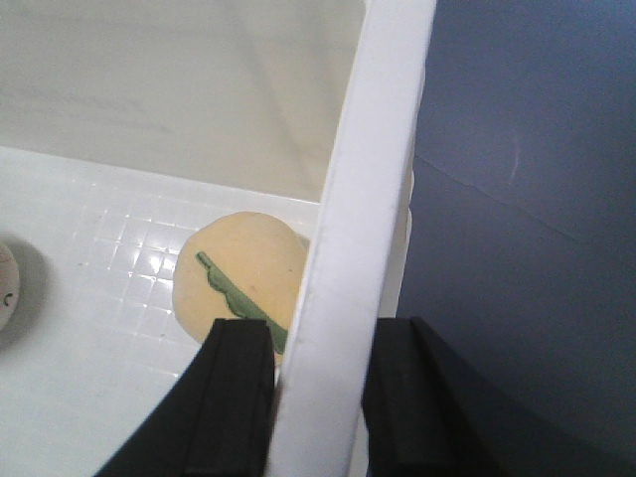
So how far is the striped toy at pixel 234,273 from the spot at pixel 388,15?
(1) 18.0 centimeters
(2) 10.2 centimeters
1
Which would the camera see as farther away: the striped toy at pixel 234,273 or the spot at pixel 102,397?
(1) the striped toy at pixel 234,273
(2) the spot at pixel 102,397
2
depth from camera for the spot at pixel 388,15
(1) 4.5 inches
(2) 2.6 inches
1
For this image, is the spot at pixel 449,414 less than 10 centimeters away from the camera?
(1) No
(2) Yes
2
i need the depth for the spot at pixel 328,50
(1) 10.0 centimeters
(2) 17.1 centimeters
2
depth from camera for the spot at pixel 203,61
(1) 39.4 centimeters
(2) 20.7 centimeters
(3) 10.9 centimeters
2
